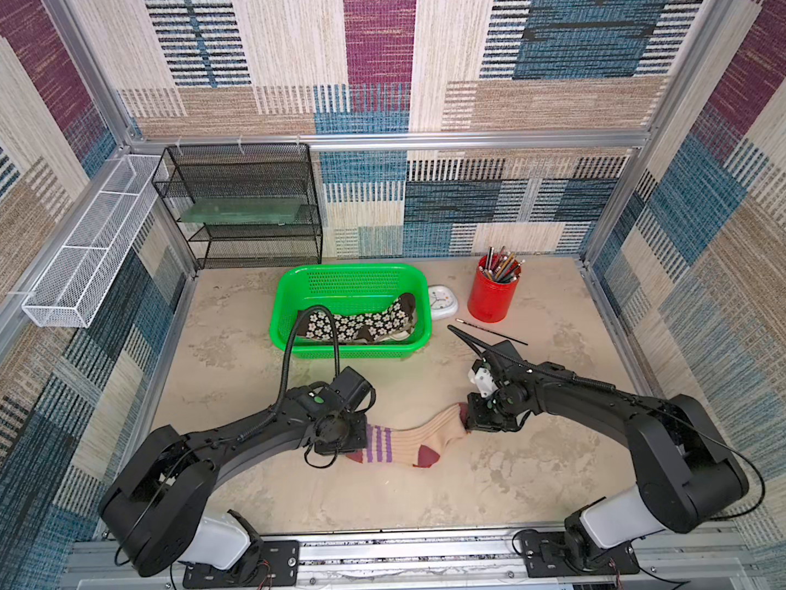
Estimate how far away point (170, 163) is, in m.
0.942
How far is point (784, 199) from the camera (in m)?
0.667
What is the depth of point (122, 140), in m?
0.926
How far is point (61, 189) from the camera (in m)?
0.763
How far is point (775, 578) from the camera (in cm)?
71.0
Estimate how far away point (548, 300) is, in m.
1.138
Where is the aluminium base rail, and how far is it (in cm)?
(531, 574), 73.3 cm
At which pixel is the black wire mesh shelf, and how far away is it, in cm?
(240, 202), 108.5 cm
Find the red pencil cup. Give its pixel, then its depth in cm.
(494, 283), 98.3 cm
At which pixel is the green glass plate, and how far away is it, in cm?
(275, 209), 108.8 cm
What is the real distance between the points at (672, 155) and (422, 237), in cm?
61.2
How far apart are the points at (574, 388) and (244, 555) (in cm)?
55.7
